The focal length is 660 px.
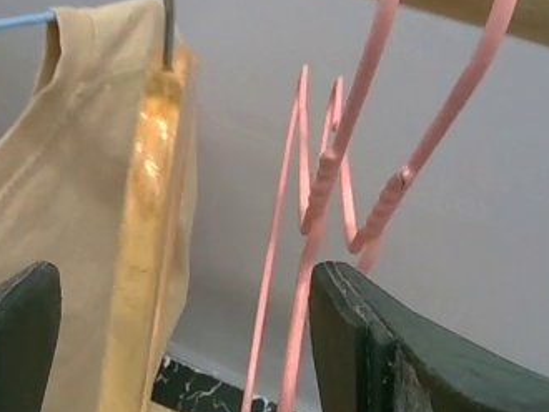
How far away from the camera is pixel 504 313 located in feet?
1.833

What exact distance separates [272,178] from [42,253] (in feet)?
0.781

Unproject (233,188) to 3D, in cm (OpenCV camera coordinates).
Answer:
(-3.6, -1.5, 57.3)

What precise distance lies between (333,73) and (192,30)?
114 millimetres

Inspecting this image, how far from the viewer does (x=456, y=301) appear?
568 mm

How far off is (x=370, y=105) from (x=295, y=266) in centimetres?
17.6

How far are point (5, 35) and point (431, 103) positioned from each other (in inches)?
14.10

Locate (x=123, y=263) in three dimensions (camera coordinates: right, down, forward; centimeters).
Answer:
(-3.6, 1.3, 15.2)

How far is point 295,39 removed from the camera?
1.568ft

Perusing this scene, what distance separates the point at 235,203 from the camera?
1.910 feet

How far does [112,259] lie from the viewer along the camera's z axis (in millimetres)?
420

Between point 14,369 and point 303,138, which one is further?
point 303,138

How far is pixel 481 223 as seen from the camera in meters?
0.518

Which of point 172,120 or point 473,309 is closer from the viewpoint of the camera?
point 172,120

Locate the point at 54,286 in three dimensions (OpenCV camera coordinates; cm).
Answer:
(-5.0, 1.8, 14.4)

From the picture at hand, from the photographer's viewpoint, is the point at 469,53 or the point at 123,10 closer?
the point at 123,10

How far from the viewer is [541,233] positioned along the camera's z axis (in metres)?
0.507

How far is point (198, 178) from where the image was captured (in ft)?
1.899

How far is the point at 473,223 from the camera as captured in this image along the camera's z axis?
0.520 metres

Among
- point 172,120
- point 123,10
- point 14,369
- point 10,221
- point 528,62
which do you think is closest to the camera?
point 14,369

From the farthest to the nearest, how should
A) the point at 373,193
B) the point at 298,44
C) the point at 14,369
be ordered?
the point at 373,193 → the point at 298,44 → the point at 14,369

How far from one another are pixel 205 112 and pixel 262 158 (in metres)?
0.061

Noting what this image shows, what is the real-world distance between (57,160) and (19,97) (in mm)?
272
